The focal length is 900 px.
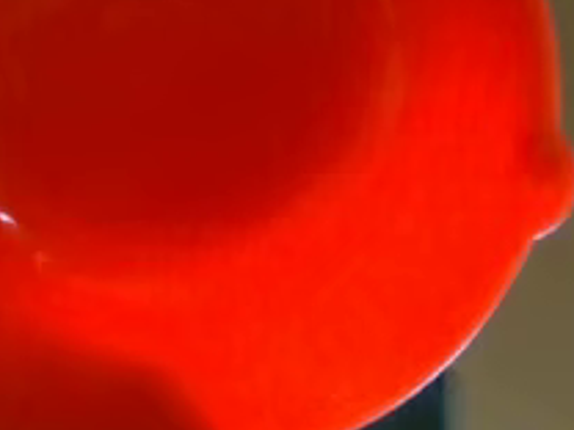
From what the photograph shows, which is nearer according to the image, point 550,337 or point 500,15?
point 500,15

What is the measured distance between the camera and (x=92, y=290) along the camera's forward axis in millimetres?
103

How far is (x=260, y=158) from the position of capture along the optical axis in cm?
10.6

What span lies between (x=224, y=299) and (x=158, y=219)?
1.2 centimetres

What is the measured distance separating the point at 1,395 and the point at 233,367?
28mm

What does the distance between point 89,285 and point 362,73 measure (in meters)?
0.040

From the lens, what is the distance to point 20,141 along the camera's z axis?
0.100m

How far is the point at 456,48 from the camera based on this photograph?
98mm

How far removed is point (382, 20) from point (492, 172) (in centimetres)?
2.0

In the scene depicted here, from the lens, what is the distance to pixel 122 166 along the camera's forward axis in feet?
0.341

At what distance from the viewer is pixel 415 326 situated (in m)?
0.104

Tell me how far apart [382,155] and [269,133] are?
0.013 metres

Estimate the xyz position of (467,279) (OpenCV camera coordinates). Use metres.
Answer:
(0.019, 0.007, 0.103)

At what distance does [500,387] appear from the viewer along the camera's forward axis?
900 millimetres

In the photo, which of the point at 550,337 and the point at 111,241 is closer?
the point at 111,241

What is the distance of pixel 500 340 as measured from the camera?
2.956 feet

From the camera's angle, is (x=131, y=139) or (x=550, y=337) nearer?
(x=131, y=139)

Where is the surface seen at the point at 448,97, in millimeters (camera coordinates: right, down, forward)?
(17, -13, 101)

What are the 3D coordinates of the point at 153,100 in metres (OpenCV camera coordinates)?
(-0.016, -0.013, 0.103)

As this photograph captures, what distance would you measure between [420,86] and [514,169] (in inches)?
0.52

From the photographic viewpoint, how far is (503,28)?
0.311 ft
